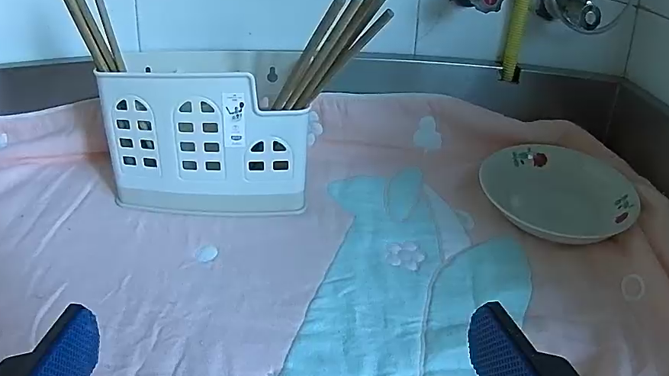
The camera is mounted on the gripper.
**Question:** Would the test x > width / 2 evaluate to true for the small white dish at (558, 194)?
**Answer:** yes

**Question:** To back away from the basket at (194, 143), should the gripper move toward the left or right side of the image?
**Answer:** right

